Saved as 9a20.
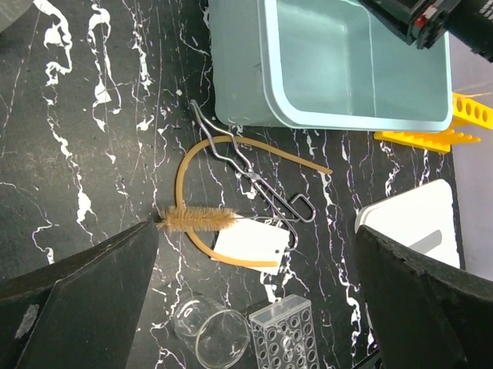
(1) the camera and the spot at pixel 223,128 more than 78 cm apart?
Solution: No
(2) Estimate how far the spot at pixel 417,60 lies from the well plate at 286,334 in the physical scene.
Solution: 40.1 cm
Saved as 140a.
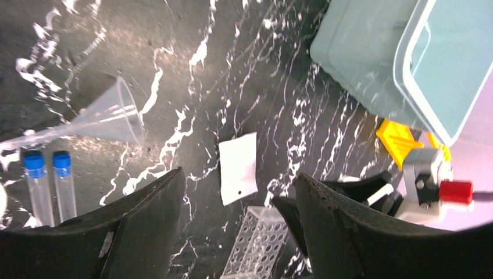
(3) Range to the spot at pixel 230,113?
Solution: 31.8 cm
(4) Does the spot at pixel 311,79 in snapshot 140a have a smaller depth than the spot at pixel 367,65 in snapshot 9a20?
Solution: Yes
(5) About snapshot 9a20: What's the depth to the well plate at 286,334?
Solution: 41.6 cm
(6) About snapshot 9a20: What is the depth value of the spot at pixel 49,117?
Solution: 30.4 cm
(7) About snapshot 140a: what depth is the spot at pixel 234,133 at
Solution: 33.1 cm
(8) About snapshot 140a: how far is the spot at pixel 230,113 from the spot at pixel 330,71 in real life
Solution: 16.9 cm
